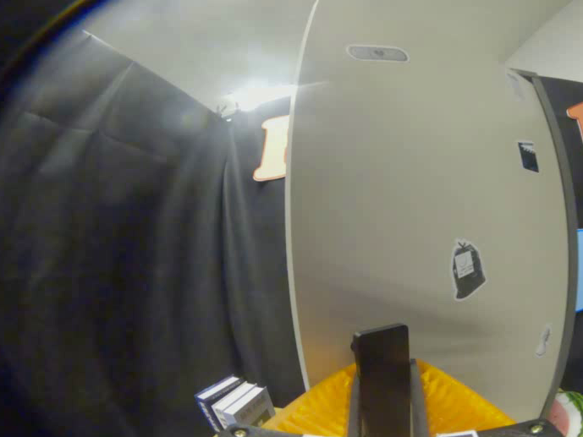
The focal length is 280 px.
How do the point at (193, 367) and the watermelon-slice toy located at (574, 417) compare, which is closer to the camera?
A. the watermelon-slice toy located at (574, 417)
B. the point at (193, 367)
A
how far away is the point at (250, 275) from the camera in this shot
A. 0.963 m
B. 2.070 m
A
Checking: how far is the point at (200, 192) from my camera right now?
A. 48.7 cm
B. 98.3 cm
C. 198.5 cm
B
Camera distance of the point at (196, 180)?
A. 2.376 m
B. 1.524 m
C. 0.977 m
C
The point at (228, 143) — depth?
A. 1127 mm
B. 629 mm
A
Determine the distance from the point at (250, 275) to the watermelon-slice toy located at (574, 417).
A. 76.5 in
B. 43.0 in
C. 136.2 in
B
